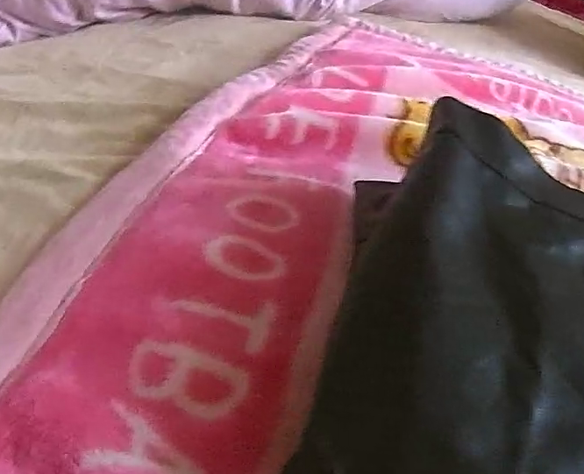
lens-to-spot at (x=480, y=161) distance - 0.265 m
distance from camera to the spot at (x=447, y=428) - 0.159 m
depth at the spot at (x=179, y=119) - 0.386 m
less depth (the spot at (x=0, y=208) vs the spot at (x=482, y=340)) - the spot at (x=482, y=340)
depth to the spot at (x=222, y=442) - 0.190 m
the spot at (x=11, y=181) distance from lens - 0.336 m
